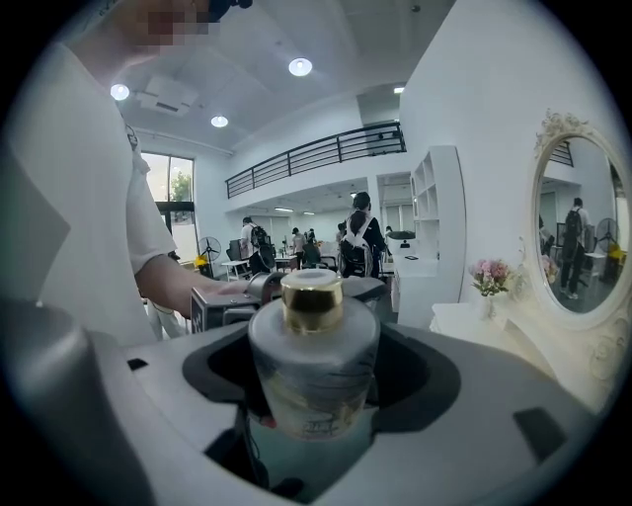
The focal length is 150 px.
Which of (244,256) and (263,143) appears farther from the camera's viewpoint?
(263,143)

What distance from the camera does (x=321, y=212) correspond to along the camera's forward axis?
570.5 cm

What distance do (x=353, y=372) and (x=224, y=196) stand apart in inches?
258.52

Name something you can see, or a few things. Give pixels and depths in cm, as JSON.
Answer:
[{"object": "bottle", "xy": [314, 366], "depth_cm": 6.2}]

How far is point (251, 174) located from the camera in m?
4.58

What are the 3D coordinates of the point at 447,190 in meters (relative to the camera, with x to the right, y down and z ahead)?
(1.091, -0.498, 0.943)

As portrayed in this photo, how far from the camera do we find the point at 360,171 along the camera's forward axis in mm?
3156

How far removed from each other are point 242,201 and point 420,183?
206.53 inches

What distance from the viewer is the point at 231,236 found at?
17.834 feet

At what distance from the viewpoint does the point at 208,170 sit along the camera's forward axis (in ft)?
14.37

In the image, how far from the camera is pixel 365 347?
6.9 centimetres

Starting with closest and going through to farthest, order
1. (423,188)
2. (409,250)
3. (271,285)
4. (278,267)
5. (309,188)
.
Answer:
1. (271,285)
2. (423,188)
3. (409,250)
4. (309,188)
5. (278,267)

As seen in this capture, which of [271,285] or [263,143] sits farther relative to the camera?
[263,143]

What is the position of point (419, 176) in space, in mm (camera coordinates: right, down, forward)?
(1216, -872, 1443)

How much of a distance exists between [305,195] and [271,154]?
5.852ft

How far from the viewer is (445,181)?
0.94m

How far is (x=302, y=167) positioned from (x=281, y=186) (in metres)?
0.82

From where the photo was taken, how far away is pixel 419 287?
1.18 metres
